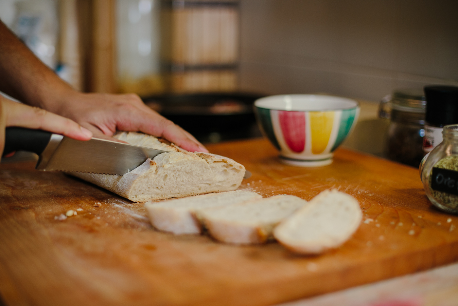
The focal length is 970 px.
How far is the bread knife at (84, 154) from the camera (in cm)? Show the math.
Edges: (6, 128), (164, 152)
Real size parallel to the image plane ≈ 17.3 cm
Size in the image = √((164 − 6)² + (152 − 128)²) = 160 px
Distance from the camera = focal length × real size / size in the image = 970 × 17.3 / 160 = 104.9 cm
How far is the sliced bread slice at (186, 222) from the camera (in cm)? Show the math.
Edges: (147, 213), (262, 197)
Real size parallel to the image plane ≈ 11.7 cm
Size in the image = √((262 − 147)² + (213 − 197)²) = 116 px
Distance from the camera = focal length × real size / size in the image = 970 × 11.7 / 116 = 97.8 cm
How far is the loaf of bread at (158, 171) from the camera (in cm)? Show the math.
Edges: (67, 172), (245, 169)
Real size parallel to the image plane ≈ 19.5 cm
Size in the image = √((245 − 67)² + (172 − 169)²) = 178 px
Distance from the camera = focal length × real size / size in the image = 970 × 19.5 / 178 = 106.3 cm
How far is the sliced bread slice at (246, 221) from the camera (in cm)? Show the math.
Edges: (202, 222), (307, 202)
Real size parallel to the image plane ≈ 10.6 cm
Size in the image = √((307 − 202)² + (222 − 202)²) = 107 px
Distance from the camera = focal length × real size / size in the image = 970 × 10.6 / 107 = 96.1 cm
